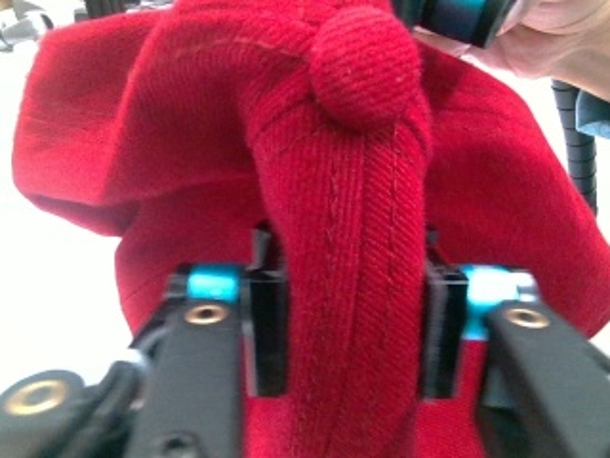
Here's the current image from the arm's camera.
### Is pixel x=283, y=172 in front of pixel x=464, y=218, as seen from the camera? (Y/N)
Y.

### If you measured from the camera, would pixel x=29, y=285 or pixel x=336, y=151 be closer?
Pixel x=336, y=151.

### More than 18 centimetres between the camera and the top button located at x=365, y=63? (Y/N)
N.

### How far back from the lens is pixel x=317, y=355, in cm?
7.7 centimetres.

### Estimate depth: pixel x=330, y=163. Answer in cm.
9.1 centimetres.

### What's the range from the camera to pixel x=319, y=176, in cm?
9.1 centimetres.

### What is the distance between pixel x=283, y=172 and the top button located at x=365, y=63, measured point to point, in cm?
2.9 centimetres.

